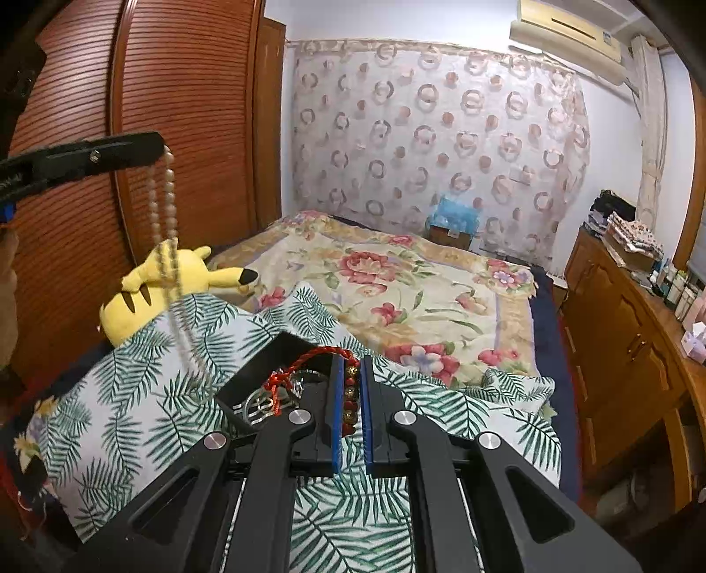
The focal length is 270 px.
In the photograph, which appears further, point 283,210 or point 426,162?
point 283,210

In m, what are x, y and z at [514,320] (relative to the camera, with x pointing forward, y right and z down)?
(0.906, 0.624, 0.089)

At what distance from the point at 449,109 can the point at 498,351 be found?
1639 millimetres

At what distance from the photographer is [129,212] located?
0.695 meters

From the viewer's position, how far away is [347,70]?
60.17 inches

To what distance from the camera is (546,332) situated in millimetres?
855

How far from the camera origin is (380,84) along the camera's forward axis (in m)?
1.522

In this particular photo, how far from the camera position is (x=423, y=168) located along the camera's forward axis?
1.776m

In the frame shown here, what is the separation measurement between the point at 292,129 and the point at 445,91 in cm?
127.9

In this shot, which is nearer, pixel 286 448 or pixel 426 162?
pixel 286 448

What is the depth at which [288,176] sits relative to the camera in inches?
87.48

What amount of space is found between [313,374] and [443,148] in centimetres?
188.1

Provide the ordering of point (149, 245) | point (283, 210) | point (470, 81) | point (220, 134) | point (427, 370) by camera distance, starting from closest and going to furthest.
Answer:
point (427, 370) → point (149, 245) → point (220, 134) → point (470, 81) → point (283, 210)

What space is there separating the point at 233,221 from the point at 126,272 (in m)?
0.614

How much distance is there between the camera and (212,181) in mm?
1029

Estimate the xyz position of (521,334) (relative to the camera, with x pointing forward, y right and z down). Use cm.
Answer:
(84.4, 61.8, 13.4)

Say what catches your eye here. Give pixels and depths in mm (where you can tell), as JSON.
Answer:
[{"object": "black jewelry box", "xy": [260, 370], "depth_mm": 317}, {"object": "floral bedspread", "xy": [397, 282], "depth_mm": 1082}, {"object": "necklace", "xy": [170, 246]}, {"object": "wooden sliding doors", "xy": [176, 110], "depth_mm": 694}, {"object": "yellow plush toy", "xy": [146, 290], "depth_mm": 622}, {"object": "red-and-gold bead bracelet", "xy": [350, 394]}]

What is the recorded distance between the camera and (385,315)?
0.901 metres
